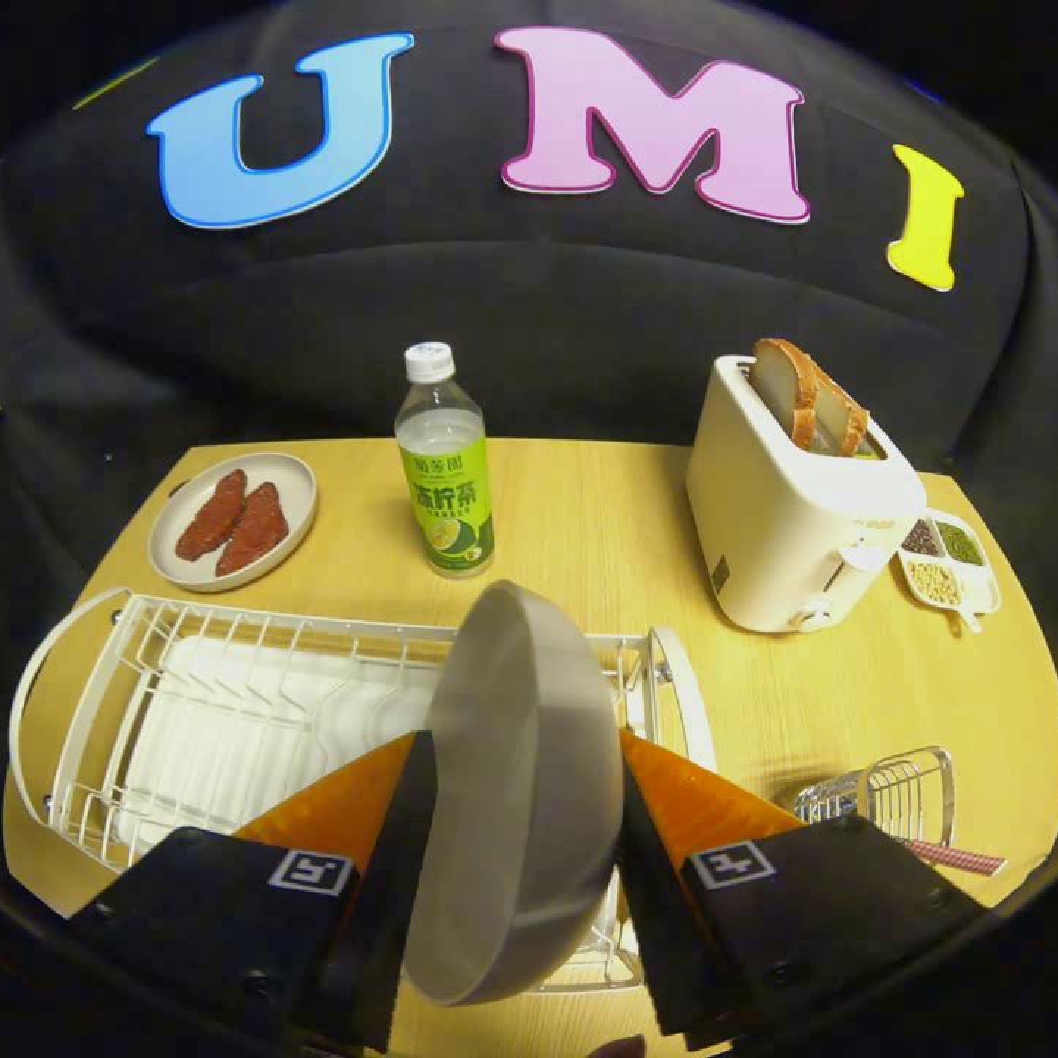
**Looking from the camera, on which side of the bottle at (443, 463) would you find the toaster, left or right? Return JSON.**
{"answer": "right"}

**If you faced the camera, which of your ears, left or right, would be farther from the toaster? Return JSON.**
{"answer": "right"}

